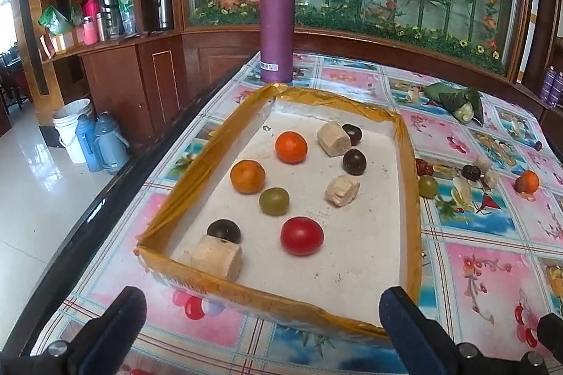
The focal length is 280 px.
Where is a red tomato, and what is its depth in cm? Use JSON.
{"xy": [302, 235], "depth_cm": 20.4}
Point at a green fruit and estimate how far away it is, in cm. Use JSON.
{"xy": [274, 201], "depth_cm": 23.8}
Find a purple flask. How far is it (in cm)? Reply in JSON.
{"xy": [276, 27], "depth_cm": 42.2}
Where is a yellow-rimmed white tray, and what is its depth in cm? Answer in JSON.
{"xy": [280, 306], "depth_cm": 14.8}
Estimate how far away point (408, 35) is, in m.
1.036
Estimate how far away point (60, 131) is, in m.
1.433
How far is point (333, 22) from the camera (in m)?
1.105
